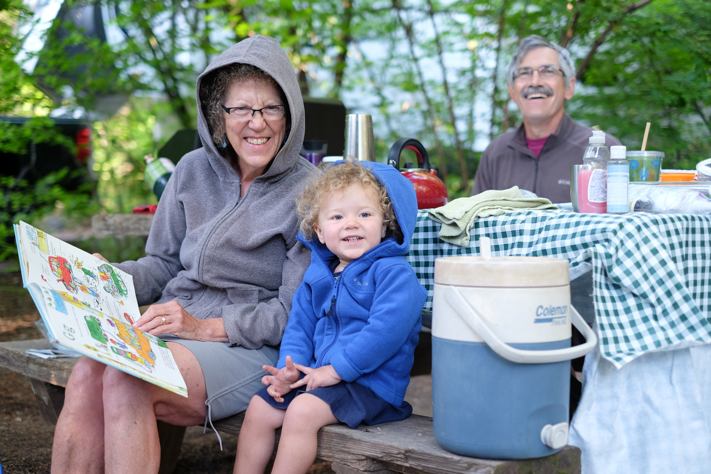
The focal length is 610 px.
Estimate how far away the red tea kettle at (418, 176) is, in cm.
202.5
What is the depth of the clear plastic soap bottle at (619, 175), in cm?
155.4
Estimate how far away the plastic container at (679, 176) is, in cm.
194.3
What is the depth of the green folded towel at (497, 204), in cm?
169.4
